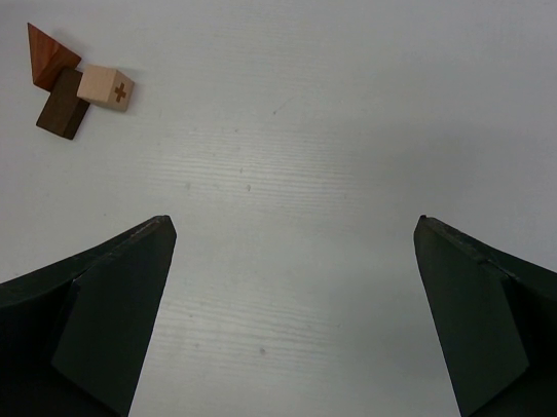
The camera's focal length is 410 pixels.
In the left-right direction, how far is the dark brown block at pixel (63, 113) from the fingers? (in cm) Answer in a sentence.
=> To be in line with the dark brown block at pixel (63, 113), the fingertips should slide 20.0 centimetres left.
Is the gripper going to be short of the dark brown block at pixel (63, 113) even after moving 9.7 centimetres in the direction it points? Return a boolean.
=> true
